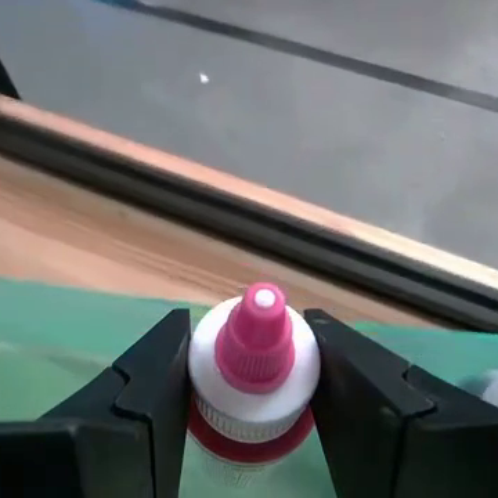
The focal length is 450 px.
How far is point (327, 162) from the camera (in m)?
1.33
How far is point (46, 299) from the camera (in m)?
0.23
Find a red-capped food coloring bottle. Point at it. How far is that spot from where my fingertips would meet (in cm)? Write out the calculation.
Where the fingertips would meet: pixel (249, 327), depth ≈ 10.9 cm
Red-capped food coloring bottle: pixel (253, 358), depth ≈ 8.0 cm
Forward = object depth - fingertip depth = 8.0 - 10.9 = -2.9 cm
Right of the fingertips ≈ -0.2 cm
Down from the fingertips ≈ 0.1 cm
Total distance = √(forward² + right² + down²) = √((-2.9)² + (-0.2)² + 0.1²) = 2.9 cm
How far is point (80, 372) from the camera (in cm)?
21.5
